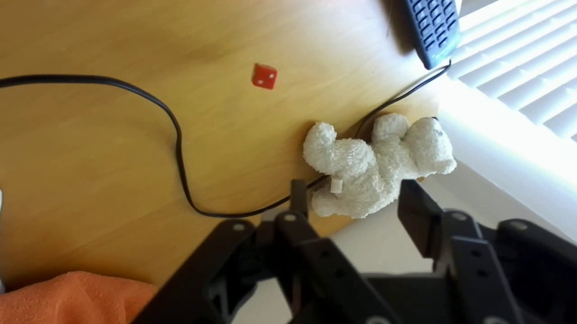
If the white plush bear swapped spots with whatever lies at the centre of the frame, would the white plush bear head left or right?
left
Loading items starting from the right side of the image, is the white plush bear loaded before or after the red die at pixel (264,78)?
before
